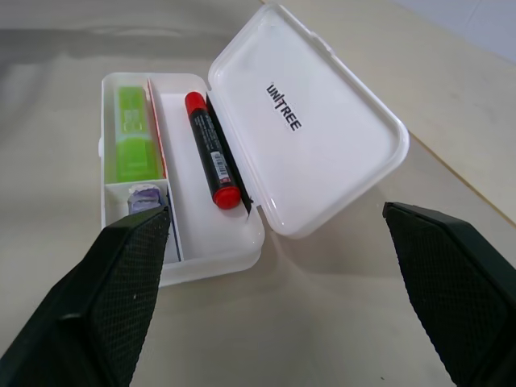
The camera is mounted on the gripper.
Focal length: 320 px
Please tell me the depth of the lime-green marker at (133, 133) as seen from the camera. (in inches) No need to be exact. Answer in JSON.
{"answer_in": 8}
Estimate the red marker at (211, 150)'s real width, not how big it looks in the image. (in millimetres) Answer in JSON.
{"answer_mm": 15}
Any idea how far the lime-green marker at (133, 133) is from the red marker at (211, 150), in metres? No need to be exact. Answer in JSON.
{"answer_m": 0.05}
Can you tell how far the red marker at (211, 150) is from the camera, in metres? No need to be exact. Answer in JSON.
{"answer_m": 0.21}
